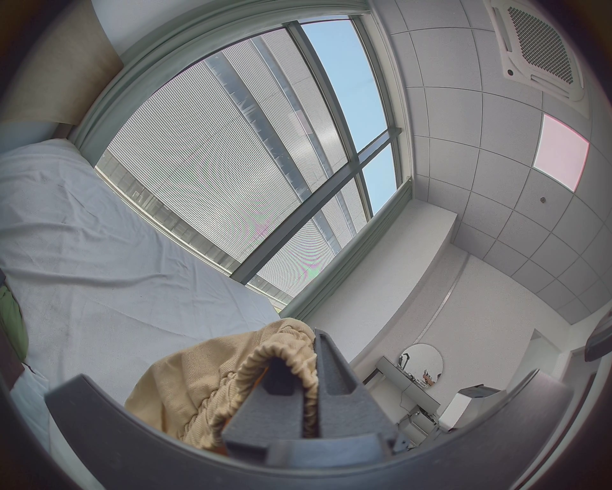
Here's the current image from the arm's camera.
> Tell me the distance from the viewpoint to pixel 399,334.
211.4 centimeters
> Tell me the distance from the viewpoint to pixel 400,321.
221.9 centimeters
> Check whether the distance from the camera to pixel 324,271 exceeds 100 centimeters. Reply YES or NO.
YES
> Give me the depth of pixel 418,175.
208.5 centimeters
